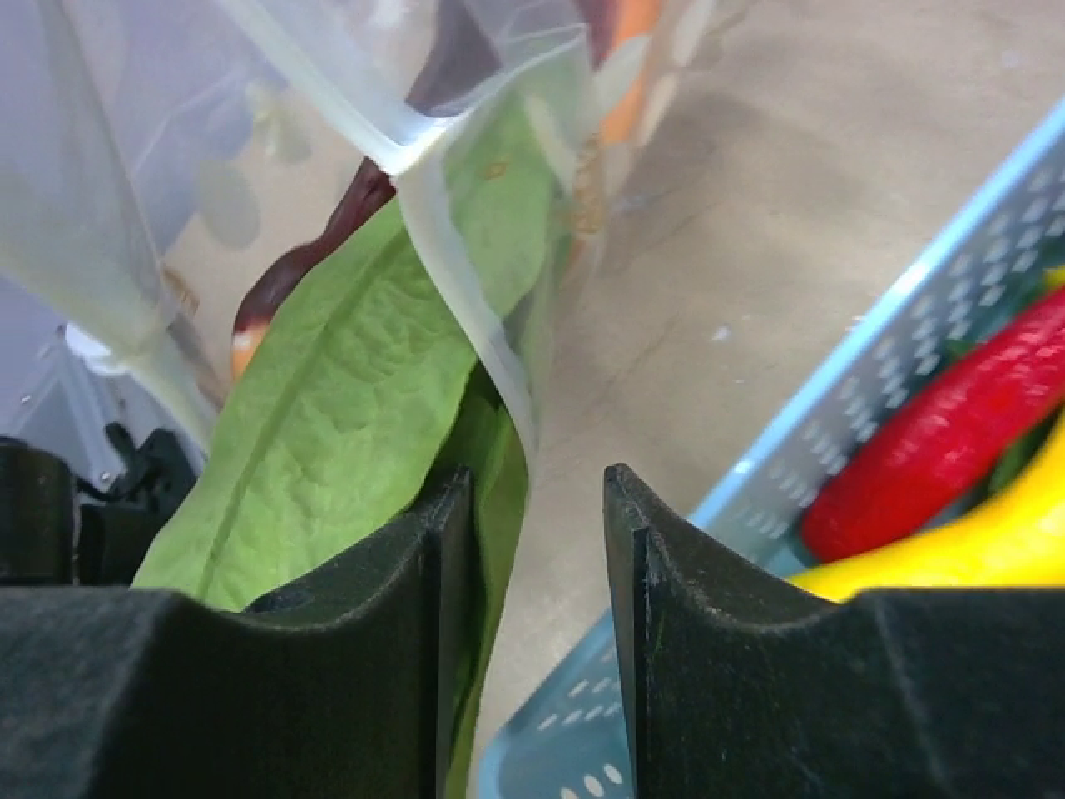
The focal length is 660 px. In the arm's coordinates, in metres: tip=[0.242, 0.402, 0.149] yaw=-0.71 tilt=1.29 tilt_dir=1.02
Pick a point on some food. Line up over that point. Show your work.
Food: pixel (934, 450)
Spot straight below the gripper: (538, 477)
Offset right in the picture: about 0.084 m
Offset up in the picture: about 0.018 m
Picture right, in the arm's axes = (cos(yaw), sin(yaw)) = (cos(-0.71), sin(-0.71)) = (0.758, -0.652)
Picture up, in the arm's axes = (-sin(yaw), cos(yaw)) = (0.652, 0.758)
Move = offset right * picture right + offset up * picture up = 0.084 * (0.758, -0.652) + 0.018 * (0.652, 0.758) = (0.075, -0.041) m
New position = tip + move = (0.242, 0.402) + (0.075, -0.041) = (0.317, 0.361) m
Distance to move = sqrt(0.075^2 + (-0.041)^2) = 0.085 m
Already lined up (within 0.02 m)? 0.085 >= 0.02, so no
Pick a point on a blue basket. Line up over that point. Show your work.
Blue basket: pixel (559, 749)
Spot straight below the gripper: (538, 477)
Offset right in the picture: about -0.040 m (measured parallel to the ground, though from here the point appears right of the landing spot)
Offset up in the picture: about -0.069 m
Picture right, in the arm's axes = (cos(yaw), sin(yaw)) = (cos(-0.71), sin(-0.71)) = (0.758, -0.652)
Picture up, in the arm's axes = (-sin(yaw), cos(yaw)) = (0.652, 0.758)
Move = offset right * picture right + offset up * picture up = -0.040 * (0.758, -0.652) + (-0.069) * (0.652, 0.758) = (-0.075, -0.026) m
New position = tip + move = (0.242, 0.402) + (-0.075, -0.026) = (0.167, 0.376) m
Distance to move = sqrt((-0.075)^2 + (-0.026)^2) = 0.079 m
Already lined up (within 0.02 m)? 0.079 >= 0.02, so no
